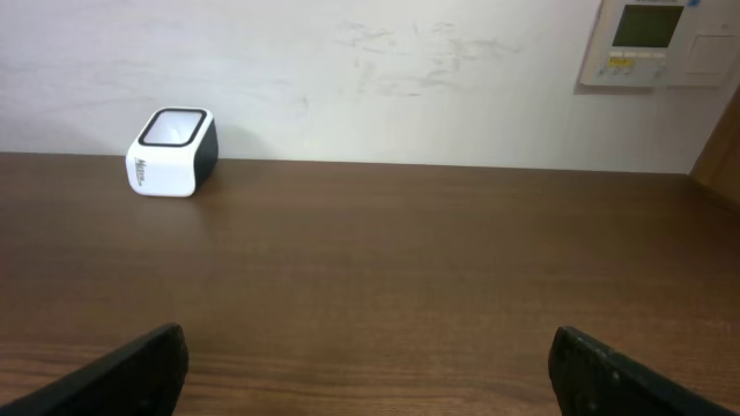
the pale wall panel at (653, 41) depth from viewpoint (centimeters) ... 54.0
depth to the point at (21, 364) (centimeters) ... 27.3
farther object (the point at (365, 309) | the point at (125, 123)) ... point at (125, 123)
the point at (686, 372) z distance from camera (centimeters) ... 28.9
camera range to the point at (565, 140) (centimeters) ... 61.5
farther from lens, the point at (544, 155) or the point at (715, 290) ... point at (544, 155)
3D dist the pale wall panel at (653, 41) to the point at (21, 364) (centimeters) ... 80.5
